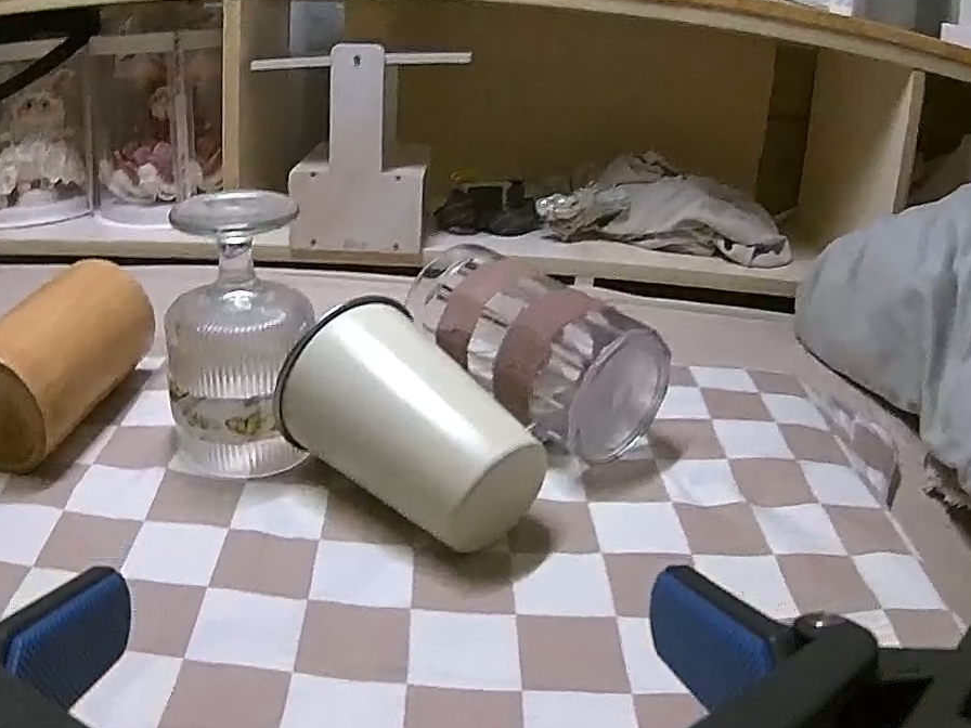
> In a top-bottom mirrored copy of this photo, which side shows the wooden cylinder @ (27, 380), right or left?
Left.
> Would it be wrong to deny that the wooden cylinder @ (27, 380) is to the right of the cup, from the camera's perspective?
No.
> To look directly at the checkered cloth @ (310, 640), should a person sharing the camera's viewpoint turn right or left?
Left.
